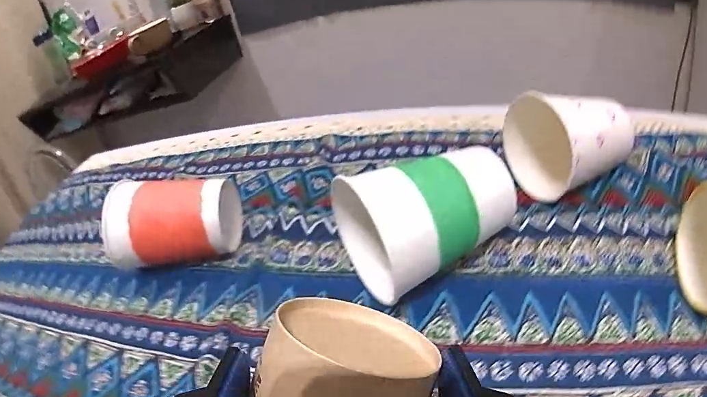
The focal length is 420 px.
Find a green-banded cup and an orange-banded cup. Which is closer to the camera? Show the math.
Green-banded cup: at (424, 219), depth: about 20.3 cm
Orange-banded cup: at (168, 230), depth: about 27.4 cm
Depths: 20.3 < 27.4
Answer: green-banded cup
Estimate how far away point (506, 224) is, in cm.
23.9
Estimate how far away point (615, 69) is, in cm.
82.7
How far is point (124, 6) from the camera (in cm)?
97.3
